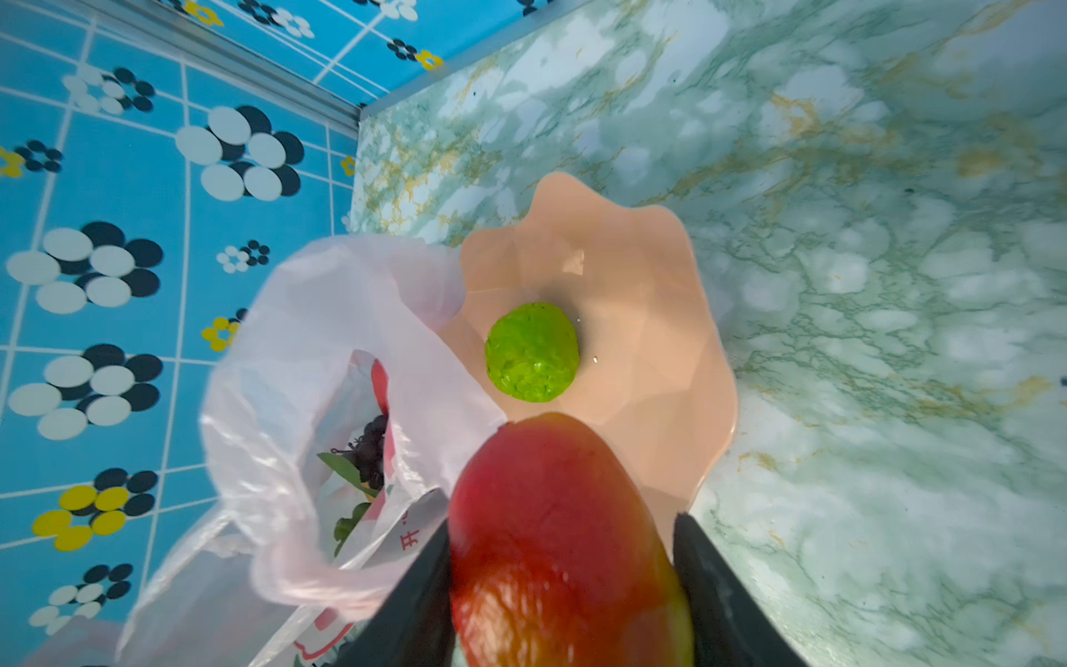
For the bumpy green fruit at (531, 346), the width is 2.7 inches.
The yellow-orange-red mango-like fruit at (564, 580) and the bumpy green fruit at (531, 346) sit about 7.8 inches from each other.
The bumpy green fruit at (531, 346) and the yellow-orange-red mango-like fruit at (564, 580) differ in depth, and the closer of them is the yellow-orange-red mango-like fruit.
